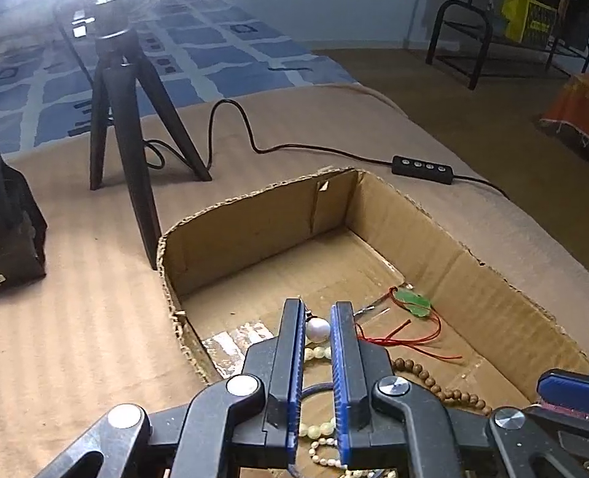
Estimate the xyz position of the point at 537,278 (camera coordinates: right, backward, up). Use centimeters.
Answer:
(22.5, -30.1, -4.1)

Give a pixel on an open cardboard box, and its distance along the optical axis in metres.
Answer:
(467, 270), 0.236 metres

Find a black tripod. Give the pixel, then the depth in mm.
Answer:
(123, 124), 241 mm

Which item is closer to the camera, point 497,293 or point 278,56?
point 497,293

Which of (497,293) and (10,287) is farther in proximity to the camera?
(10,287)

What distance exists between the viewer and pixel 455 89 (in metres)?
1.510

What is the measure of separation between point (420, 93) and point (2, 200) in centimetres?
152.6

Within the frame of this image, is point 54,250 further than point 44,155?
No

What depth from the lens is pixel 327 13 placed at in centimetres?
157.9

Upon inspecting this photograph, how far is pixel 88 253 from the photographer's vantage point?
285 mm

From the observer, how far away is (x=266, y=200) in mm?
257

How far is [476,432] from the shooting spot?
6.6cm

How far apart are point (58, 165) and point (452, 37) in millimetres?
2275

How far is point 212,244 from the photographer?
24.8 centimetres

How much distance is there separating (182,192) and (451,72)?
5.913 ft

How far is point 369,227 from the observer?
29.9 centimetres

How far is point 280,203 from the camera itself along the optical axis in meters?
0.267

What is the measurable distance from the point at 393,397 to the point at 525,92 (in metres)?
2.183

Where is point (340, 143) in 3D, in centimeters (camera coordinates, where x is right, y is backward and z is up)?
(5.4, -43.2, 11.2)
